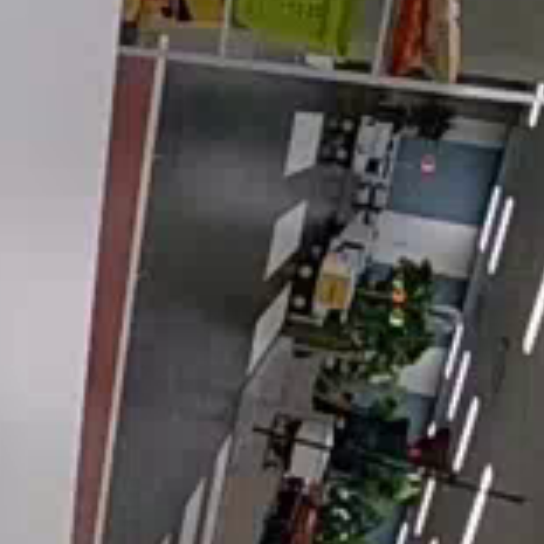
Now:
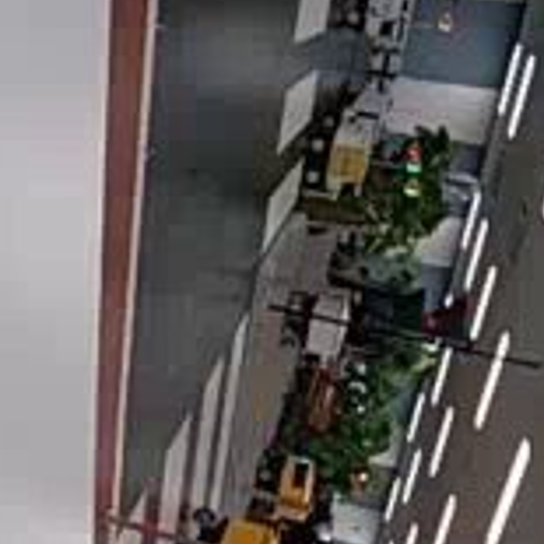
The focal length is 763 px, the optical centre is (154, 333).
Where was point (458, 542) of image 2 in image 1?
out of view
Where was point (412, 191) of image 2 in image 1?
[396, 320]
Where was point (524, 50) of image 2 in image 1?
[503, 193]
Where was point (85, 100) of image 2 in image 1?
[76, 243]
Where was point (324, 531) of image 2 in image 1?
out of view
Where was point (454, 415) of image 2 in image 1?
out of view
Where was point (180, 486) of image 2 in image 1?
out of view
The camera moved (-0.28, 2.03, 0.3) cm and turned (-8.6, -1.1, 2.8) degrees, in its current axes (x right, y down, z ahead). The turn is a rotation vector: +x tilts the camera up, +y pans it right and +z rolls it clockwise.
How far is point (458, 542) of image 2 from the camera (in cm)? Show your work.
Same point in image 1: out of view, so can't triangulate
Depth ~ 804.3 cm
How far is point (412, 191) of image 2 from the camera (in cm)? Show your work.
Same point in image 1: (396, 320)
Lens distortion: small
Without the rotation = (396, 320) rotated by (8.6, 1.1, -2.8) degrees = (412, 191)
Parallax in x = 412 - 412 = 0 px, too small to triangulate
Depth ~ 850.5 cm
